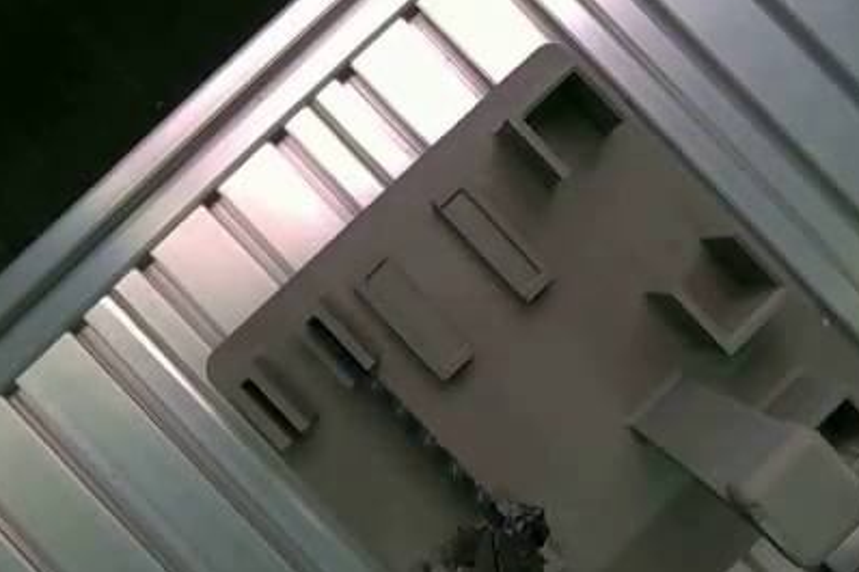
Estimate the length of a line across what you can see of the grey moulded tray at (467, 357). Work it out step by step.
Physical span ≈ 21.4 cm
Opposite edges: (379, 199), (721, 565)
Apparent span = √((721 − 379)² + (565 − 199)²) = 501 px
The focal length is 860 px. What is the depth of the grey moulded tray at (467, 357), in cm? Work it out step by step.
Depth = focal length × physical span / apparent span = 860 × 21.4 / 501 = 36.7 cm
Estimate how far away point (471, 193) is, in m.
0.355
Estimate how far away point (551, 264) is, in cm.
36.5
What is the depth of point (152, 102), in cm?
118.8
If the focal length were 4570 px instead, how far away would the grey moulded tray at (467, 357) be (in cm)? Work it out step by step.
Depth = focal length × physical span / apparent span = 4570 × 21.4 / 501 = 195.2 cm
